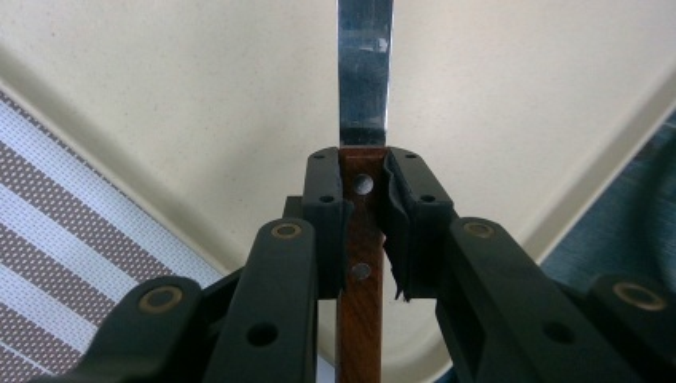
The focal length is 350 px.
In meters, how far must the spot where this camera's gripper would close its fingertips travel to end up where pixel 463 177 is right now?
0.076

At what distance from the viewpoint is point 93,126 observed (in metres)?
0.125

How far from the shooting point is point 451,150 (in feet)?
0.541

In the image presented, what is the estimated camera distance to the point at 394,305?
16.3cm

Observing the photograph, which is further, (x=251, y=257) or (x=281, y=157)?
(x=281, y=157)

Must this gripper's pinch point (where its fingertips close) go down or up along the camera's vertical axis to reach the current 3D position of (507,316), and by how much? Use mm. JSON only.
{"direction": "down", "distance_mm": 17}

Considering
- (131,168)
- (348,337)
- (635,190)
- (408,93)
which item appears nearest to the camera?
(348,337)

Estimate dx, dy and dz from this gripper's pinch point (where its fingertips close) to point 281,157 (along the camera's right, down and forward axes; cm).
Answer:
(-3.4, -1.6, 3.4)

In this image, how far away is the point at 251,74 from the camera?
0.139 m

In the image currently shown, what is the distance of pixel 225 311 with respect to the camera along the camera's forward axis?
2.71 inches

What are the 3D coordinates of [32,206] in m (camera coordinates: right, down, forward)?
(-0.112, 0.005, 0.126)

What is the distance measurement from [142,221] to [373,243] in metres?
0.094

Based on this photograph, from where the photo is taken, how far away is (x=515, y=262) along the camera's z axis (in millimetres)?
65

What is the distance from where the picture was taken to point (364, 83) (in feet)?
0.304

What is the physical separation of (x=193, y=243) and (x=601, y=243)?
22.4 cm

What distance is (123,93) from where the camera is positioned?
12.8 cm

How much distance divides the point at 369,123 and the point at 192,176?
0.257 feet

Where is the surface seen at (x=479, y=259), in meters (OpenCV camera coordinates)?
(0.027, 0.013, 0.065)

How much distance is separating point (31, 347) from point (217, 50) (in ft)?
0.437

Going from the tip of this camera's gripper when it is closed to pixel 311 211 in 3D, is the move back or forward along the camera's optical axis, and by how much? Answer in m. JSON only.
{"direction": "back", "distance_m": 0.034}

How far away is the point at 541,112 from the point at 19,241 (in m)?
0.233

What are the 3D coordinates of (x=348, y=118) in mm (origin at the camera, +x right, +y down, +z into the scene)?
(3, -20, 97)

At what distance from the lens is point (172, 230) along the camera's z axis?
0.129m

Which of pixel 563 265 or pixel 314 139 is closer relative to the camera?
pixel 314 139

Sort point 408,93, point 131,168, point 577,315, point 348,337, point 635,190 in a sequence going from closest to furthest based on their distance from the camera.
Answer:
point 577,315 < point 348,337 < point 131,168 < point 408,93 < point 635,190

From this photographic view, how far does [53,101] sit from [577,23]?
0.237m

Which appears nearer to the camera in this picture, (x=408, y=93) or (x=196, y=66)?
(x=196, y=66)
